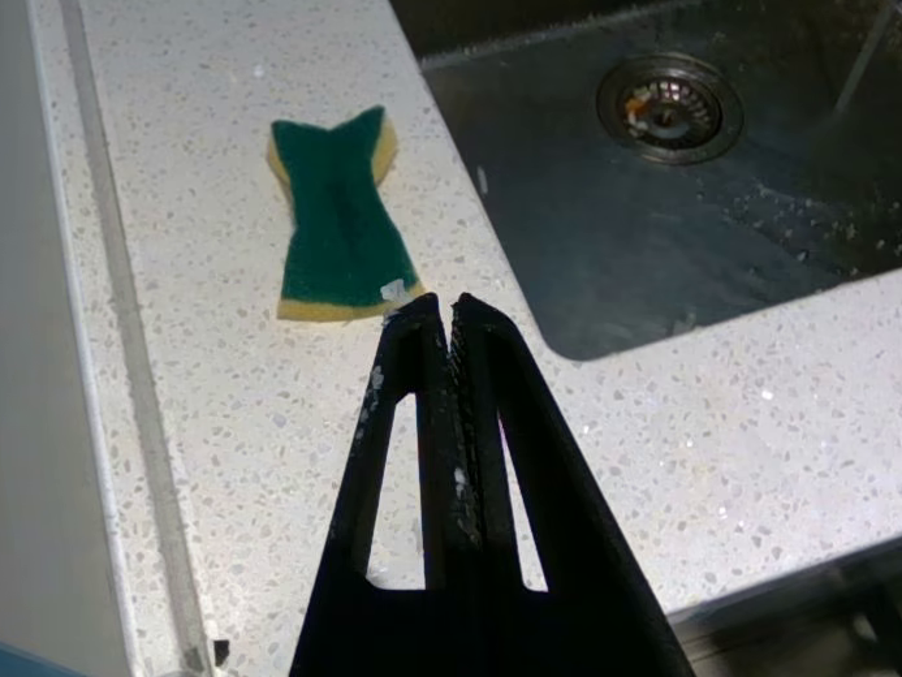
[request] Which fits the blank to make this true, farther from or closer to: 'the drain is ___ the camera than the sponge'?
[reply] Farther from
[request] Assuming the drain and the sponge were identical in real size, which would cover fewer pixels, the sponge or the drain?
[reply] The drain
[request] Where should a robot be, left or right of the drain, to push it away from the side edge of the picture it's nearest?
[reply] Right
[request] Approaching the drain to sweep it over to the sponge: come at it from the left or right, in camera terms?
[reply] Right
